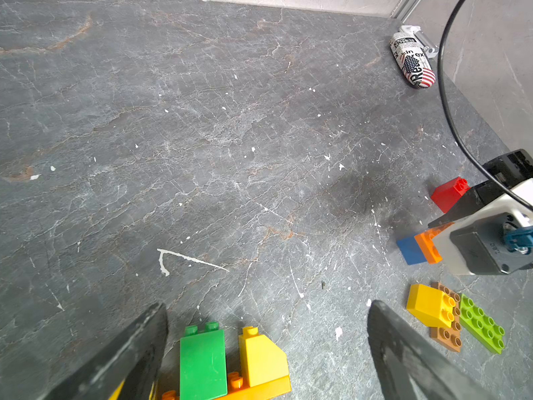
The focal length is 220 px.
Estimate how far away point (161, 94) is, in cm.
27.8
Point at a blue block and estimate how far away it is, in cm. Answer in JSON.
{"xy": [411, 252], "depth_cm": 27.7}
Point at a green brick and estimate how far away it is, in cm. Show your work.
Location: (202, 347)
Edge pixels: (180, 360), (225, 360)
Size in pixels = 225 - 180 = 45 px
Real size ≈ 3.1 cm
Depth = focal length × real size / size in pixels = 220 × 3.1 / 45 = 15.2 cm
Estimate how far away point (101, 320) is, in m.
0.17
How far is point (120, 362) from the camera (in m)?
0.07
